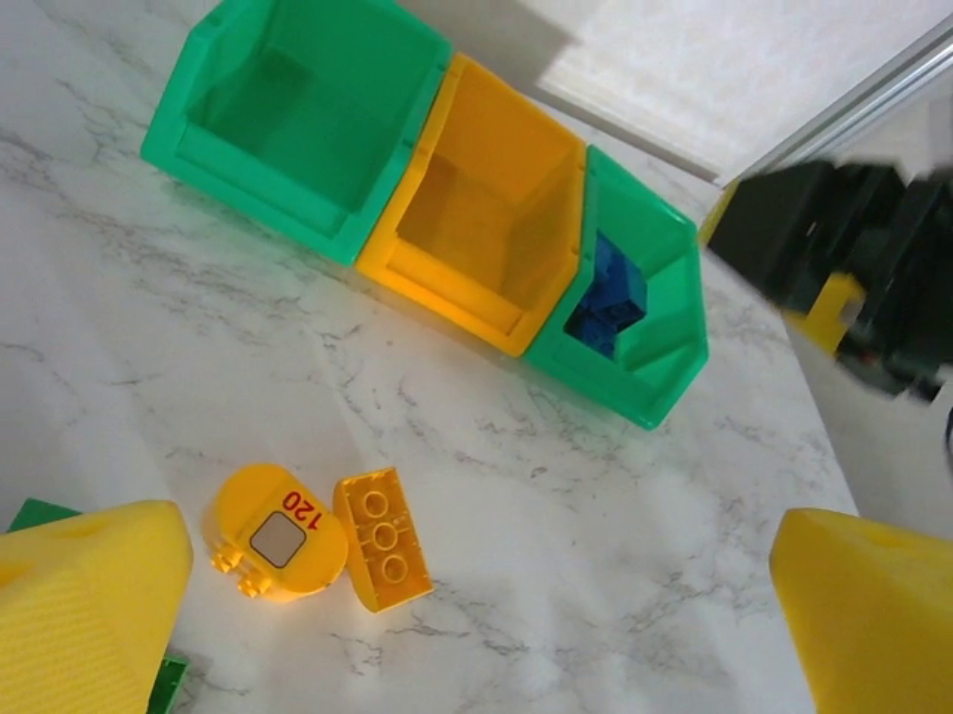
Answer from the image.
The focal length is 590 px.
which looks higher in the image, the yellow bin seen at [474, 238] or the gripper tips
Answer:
the yellow bin seen at [474, 238]
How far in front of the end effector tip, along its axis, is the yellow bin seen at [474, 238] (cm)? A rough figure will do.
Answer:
36
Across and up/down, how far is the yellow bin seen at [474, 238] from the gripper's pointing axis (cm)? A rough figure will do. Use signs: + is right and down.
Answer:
[-1, 7]
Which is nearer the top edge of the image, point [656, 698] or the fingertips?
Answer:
the fingertips
